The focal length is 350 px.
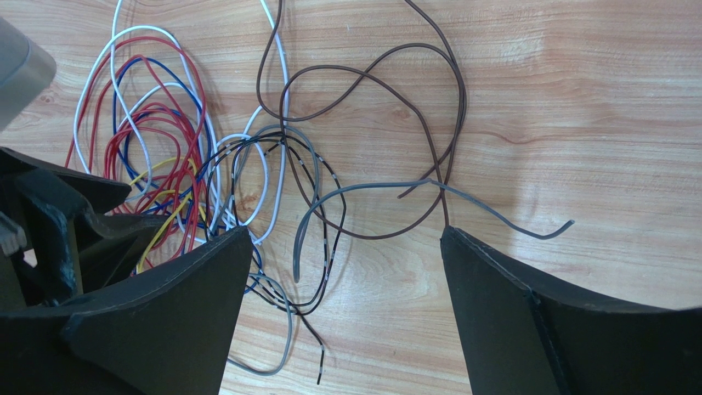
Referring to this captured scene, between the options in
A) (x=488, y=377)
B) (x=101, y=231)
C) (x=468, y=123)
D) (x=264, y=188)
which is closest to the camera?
(x=488, y=377)

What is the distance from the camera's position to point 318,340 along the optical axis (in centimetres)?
21.4

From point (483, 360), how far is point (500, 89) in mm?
132

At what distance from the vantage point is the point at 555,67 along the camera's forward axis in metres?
0.170

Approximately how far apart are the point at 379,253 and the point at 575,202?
0.102m

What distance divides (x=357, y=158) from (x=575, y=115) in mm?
110

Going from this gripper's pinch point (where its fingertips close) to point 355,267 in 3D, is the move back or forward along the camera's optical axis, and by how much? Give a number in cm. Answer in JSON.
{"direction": "forward", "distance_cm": 5.6}

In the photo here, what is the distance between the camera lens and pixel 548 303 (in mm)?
70

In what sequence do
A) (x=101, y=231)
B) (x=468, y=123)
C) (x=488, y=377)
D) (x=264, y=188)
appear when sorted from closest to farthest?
1. (x=488, y=377)
2. (x=101, y=231)
3. (x=468, y=123)
4. (x=264, y=188)

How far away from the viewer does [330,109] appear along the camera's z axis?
0.671ft

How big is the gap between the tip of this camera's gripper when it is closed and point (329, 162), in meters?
0.069

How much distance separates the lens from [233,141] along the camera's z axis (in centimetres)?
22.5

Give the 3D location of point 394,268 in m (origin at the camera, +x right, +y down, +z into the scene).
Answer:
(0.027, 0.041, 0.199)

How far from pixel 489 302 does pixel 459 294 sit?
0.028 metres

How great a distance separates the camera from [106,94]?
0.836 feet

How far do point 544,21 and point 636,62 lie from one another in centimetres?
4.4

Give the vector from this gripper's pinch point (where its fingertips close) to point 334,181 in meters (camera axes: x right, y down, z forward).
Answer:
(-0.006, -0.026, 0.057)

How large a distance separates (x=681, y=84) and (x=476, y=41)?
9.1 cm

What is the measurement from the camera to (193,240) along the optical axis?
235 mm

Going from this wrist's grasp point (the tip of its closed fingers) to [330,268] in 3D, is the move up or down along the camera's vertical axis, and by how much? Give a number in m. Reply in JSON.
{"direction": "down", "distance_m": 0.025}

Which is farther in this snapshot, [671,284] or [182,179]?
[182,179]

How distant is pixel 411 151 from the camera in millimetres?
192

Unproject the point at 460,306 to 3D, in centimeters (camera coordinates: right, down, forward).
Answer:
(4.0, 3.9, 12.4)

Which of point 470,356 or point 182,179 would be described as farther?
point 182,179

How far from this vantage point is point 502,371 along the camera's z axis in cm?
9.0

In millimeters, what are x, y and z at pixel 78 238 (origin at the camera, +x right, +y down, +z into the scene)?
(-107, 17, 140)

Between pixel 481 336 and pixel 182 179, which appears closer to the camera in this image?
pixel 481 336
